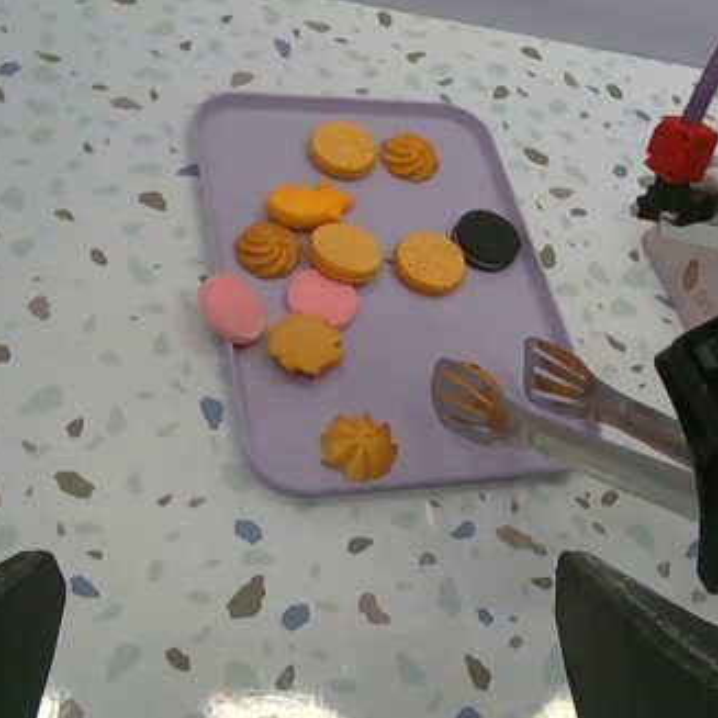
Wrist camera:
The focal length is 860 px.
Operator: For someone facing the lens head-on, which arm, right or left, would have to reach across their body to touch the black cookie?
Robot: Right.
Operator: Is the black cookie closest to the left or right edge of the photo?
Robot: Right.
